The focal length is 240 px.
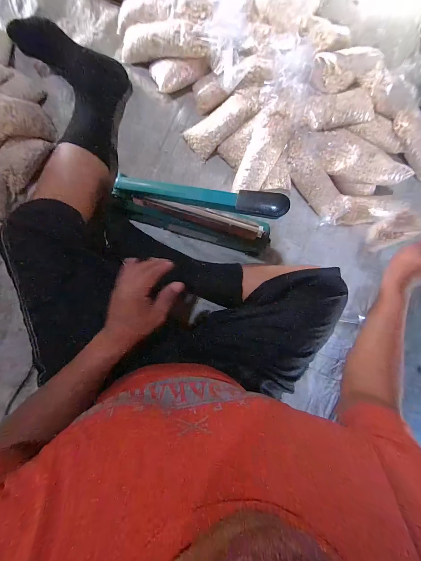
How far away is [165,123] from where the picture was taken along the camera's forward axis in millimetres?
642

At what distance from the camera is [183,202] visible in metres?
0.592

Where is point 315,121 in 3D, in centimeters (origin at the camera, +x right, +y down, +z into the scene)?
(26.8, -40.7, 62.2)

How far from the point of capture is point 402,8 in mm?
753

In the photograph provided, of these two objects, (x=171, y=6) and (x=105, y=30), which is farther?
(x=105, y=30)

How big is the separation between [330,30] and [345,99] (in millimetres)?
161

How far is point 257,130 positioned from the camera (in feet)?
1.979

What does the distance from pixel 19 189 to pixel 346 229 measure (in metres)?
0.842

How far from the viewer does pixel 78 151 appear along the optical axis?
1.764ft

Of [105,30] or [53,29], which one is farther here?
[105,30]

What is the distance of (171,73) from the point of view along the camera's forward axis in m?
0.599

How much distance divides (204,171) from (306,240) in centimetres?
34.6

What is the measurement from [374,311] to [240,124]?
0.538 m

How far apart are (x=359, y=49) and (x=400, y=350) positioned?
763mm

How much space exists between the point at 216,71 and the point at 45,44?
38.0cm

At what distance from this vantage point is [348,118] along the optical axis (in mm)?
658

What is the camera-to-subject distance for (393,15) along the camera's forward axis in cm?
75.1

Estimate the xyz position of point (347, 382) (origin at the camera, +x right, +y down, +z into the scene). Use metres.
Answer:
(0.266, 0.199, 0.474)

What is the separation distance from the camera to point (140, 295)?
0.391 m

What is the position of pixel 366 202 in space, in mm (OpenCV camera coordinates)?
(422, -212, 661)
